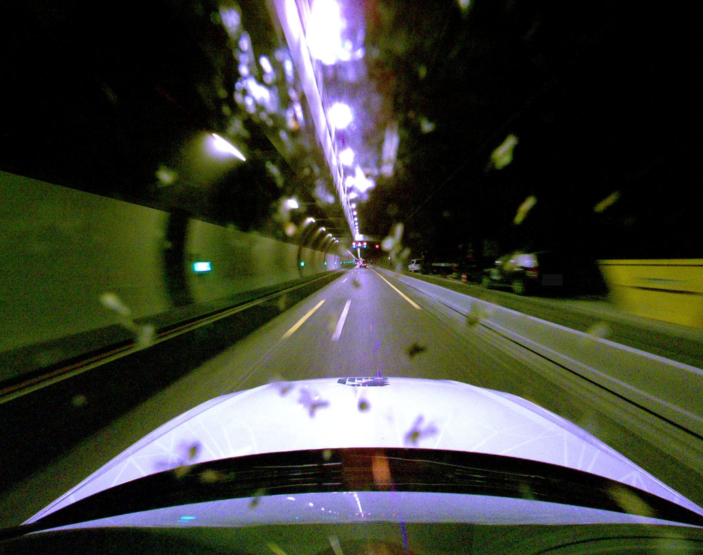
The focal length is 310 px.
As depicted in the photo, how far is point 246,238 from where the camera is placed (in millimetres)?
16091

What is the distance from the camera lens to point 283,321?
8.21m

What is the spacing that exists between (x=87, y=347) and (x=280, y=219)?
15.3 metres

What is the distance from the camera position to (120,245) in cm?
801

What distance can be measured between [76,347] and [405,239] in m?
55.9

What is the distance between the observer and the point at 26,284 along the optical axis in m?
5.85

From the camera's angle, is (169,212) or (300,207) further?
(300,207)

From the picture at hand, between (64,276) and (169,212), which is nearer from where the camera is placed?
(64,276)

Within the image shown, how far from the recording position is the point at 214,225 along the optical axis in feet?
41.2

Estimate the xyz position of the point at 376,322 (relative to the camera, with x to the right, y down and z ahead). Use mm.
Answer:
(628, 1110, 7789)

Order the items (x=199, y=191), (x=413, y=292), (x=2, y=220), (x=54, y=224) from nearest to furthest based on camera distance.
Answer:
(x=2, y=220) < (x=54, y=224) < (x=199, y=191) < (x=413, y=292)

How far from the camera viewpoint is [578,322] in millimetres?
7441

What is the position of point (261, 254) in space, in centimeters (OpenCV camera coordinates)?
(-546, -141, 1892)

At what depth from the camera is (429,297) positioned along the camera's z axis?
12963 millimetres

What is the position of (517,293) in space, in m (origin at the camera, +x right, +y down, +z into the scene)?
(7.34, 0.70, 13.50)

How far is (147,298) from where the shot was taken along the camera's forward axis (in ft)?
29.1

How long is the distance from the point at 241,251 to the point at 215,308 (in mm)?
6058

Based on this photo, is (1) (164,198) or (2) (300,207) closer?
(1) (164,198)

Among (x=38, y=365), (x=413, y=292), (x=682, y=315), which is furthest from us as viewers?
(x=413, y=292)

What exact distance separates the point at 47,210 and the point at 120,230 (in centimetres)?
188

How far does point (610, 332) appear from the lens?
6.35 m

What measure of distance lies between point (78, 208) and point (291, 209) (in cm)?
1428

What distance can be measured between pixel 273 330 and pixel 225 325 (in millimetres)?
1465
